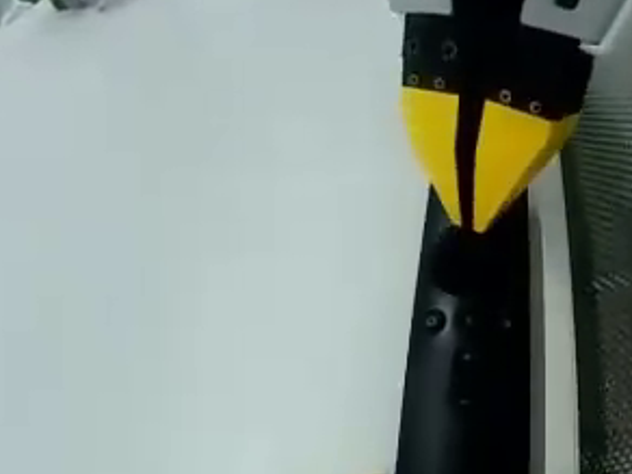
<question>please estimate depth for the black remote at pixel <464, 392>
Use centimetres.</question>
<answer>I'd estimate 12.0 centimetres.</answer>
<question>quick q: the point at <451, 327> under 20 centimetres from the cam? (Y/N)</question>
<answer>Y</answer>
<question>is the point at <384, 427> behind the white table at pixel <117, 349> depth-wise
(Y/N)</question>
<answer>N</answer>
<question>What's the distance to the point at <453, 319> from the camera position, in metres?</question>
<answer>Estimated at 0.135 metres.</answer>
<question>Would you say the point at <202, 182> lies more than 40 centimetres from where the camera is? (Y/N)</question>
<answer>N</answer>
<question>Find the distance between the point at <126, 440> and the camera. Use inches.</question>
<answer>It's roughly 6.3 inches from the lens.</answer>
